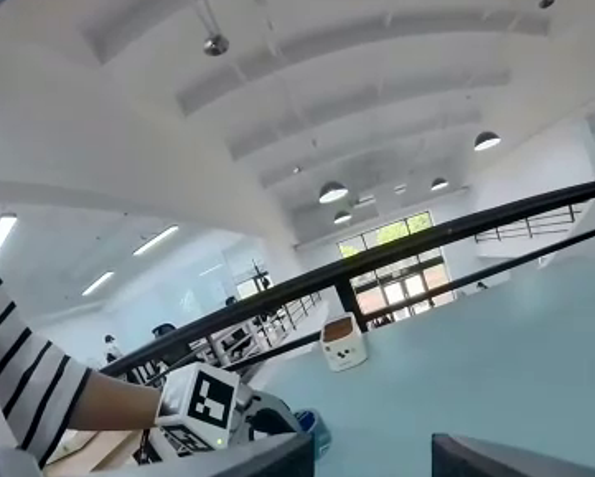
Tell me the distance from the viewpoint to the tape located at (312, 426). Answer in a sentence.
The tape located at (312, 426) sits about 1.0 feet away.
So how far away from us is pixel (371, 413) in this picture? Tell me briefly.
Roughly 1.1 feet.
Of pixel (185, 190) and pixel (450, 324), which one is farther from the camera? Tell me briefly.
Probably pixel (185, 190).
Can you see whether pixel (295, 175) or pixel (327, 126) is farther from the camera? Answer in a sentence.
The more distant is pixel (295, 175).
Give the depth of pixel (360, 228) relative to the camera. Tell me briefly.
23.5 feet, roughly.
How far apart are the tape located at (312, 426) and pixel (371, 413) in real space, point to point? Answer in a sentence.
I get 0.4 feet.
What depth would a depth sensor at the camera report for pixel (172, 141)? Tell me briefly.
10.1 feet from the camera.
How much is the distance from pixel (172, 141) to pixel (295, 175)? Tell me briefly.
About 10.5 feet, straight-line.
